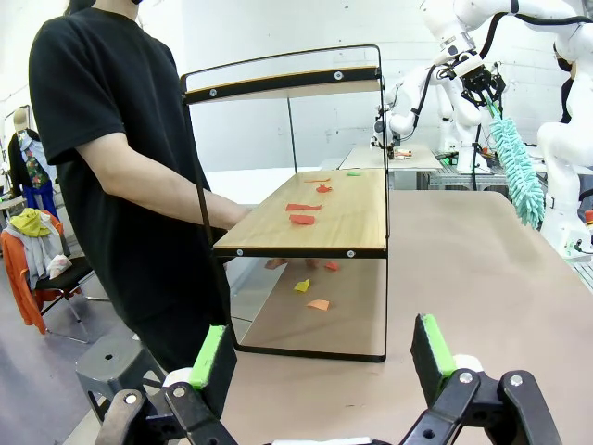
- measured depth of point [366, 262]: 655 mm
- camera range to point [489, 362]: 362 mm
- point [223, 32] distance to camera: 2246 mm
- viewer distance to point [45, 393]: 1276 mm
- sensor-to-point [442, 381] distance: 98 mm
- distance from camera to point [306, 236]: 387 mm
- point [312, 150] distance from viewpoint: 3413 mm
